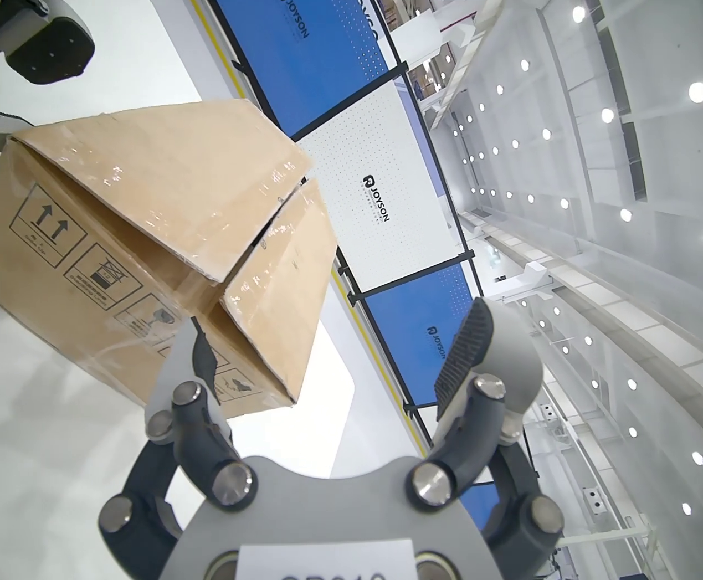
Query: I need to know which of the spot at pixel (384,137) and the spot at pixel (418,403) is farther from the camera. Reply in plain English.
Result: The spot at pixel (418,403) sits farther back.
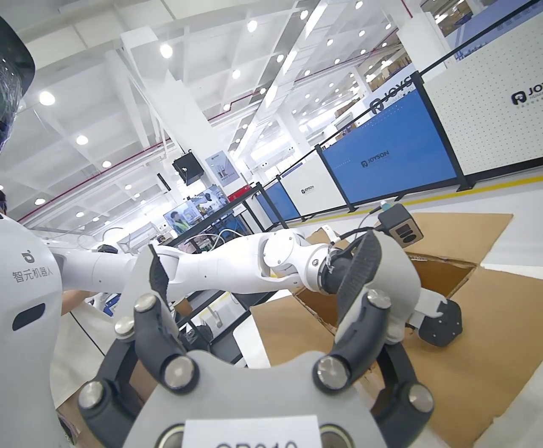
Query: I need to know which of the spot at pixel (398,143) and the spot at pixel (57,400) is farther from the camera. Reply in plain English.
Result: The spot at pixel (398,143) sits farther back.
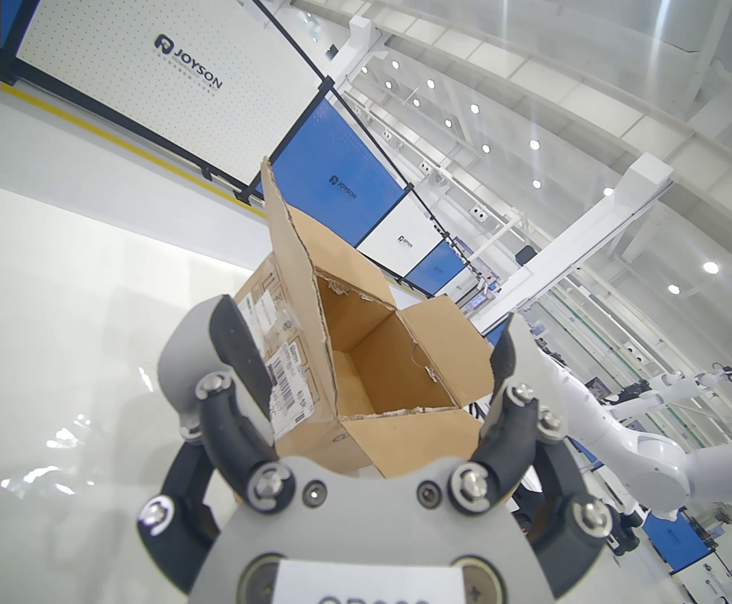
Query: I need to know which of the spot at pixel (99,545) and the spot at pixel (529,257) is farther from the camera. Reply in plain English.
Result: The spot at pixel (529,257) sits farther back.
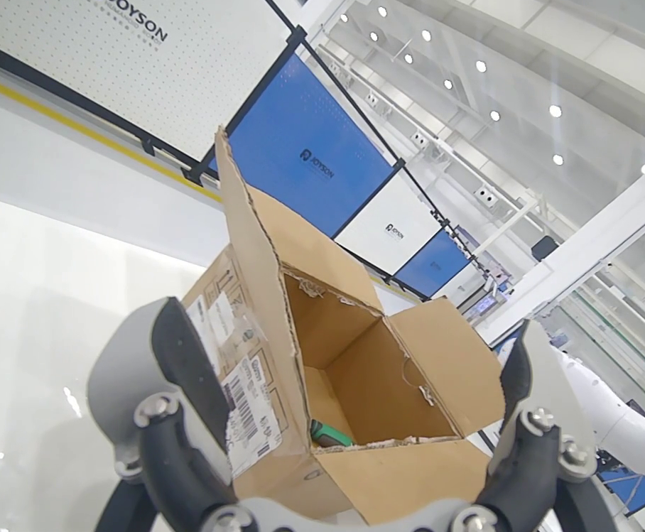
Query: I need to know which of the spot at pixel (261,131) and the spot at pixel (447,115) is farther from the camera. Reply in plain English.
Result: The spot at pixel (447,115) sits farther back.
